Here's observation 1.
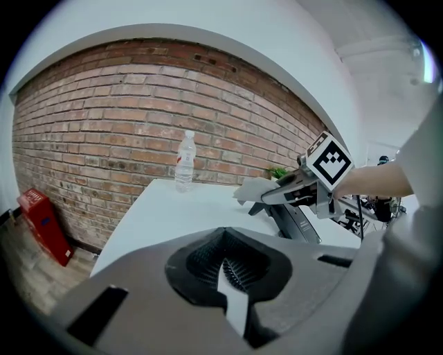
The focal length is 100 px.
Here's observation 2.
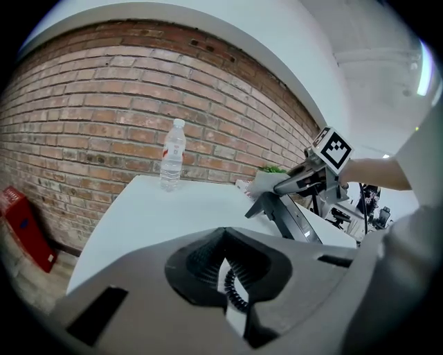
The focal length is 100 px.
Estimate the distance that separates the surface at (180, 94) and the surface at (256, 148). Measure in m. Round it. 0.46 m.
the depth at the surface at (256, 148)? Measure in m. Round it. 0.56 m.
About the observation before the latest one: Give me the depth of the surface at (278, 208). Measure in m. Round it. 0.24 m.
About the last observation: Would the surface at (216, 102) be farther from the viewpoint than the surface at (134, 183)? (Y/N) Y.
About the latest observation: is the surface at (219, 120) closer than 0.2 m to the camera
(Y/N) N.
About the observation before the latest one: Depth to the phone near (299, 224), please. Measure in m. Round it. 0.22 m.
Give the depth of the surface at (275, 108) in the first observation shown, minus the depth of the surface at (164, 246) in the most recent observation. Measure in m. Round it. 0.48 m.
